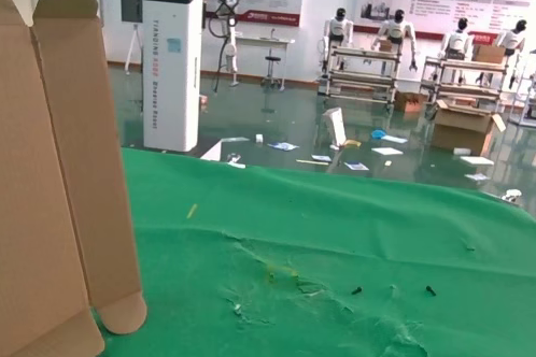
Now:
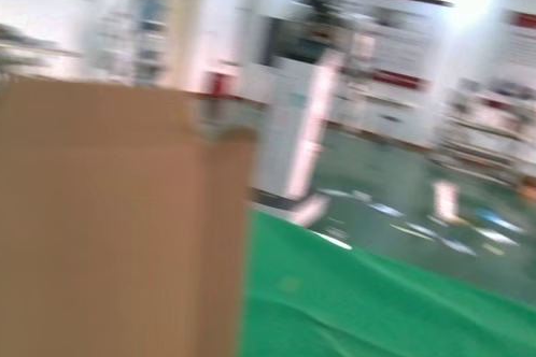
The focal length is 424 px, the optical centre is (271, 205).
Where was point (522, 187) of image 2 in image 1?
[401, 104]
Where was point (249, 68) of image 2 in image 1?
[114, 27]
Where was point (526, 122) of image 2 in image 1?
[395, 41]
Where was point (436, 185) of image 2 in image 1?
[325, 115]
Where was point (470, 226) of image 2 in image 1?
[361, 145]
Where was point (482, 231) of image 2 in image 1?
[372, 148]
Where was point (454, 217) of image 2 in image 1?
[346, 140]
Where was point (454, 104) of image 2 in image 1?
[329, 35]
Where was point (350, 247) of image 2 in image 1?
[250, 167]
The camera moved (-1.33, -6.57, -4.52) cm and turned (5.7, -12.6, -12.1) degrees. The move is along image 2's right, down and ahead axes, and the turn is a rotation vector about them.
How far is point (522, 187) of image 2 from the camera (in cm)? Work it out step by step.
In image 1: (401, 104)
Lens distortion: small
Corrected for the turn = (401, 104) rotated by (-5.7, 12.6, 12.1) degrees = (525, 182)
Shift in y = 182 − 187 = -5 px, too small to triangulate
Depth ≈ 553.7 cm
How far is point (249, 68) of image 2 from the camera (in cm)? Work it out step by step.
In image 1: (114, 27)
Lens distortion: small
Corrected for the turn = (114, 27) rotated by (-5.7, 12.6, 12.1) degrees = (249, 64)
Shift in y = 64 − 68 = -4 px, too small to triangulate
Depth ≈ 723.4 cm
